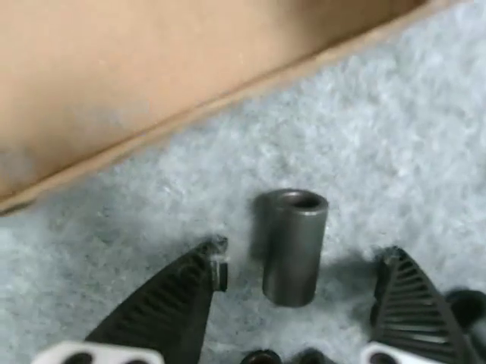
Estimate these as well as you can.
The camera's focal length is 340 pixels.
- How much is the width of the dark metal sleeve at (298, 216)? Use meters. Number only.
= 0.016
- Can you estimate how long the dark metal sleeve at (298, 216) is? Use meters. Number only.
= 0.037
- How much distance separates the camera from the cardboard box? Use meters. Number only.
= 0.100
